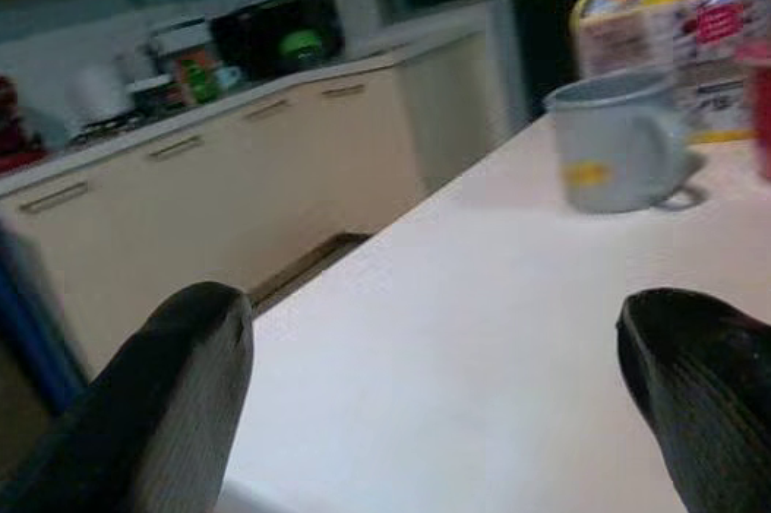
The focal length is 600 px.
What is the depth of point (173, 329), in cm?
7.8
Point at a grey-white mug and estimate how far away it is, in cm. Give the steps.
Location: (621, 132)
Endpoints: (561, 155), (685, 128)
Apparent span = sqrt((685 - 561)**2 + (155 - 128)**2) = 127 px
Real span ~ 7.9 cm
Distance from the camera = focal length * real span / apparent span = 600 * 7.9 / 127 = 37.3 cm
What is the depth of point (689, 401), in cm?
7.8
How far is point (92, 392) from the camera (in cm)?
6.6
